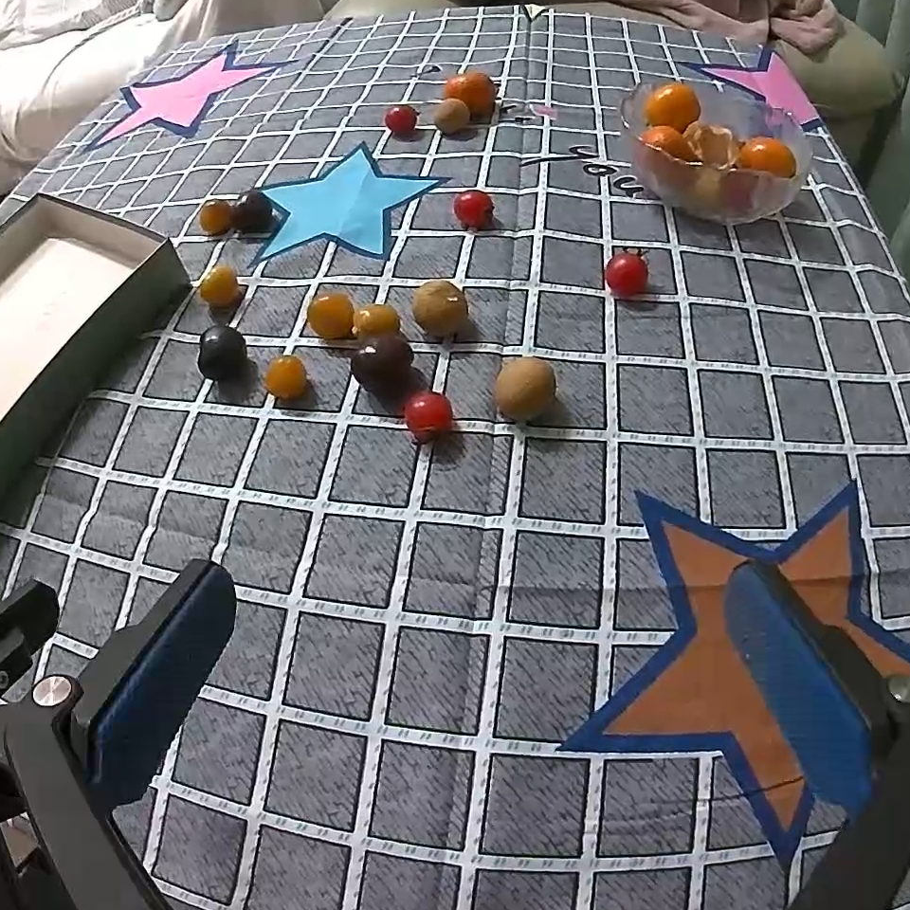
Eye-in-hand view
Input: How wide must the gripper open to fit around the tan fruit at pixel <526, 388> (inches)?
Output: Around 1 in across.
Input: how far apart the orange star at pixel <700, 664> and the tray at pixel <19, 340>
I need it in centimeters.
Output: They're about 42 cm apart.
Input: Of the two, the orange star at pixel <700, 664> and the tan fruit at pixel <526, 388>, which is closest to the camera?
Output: Should be the orange star.
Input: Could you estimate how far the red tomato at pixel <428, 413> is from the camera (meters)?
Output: About 0.24 m from the camera.
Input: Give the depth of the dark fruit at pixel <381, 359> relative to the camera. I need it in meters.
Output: About 0.25 m.
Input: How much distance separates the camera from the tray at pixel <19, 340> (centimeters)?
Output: Roughly 29 cm.
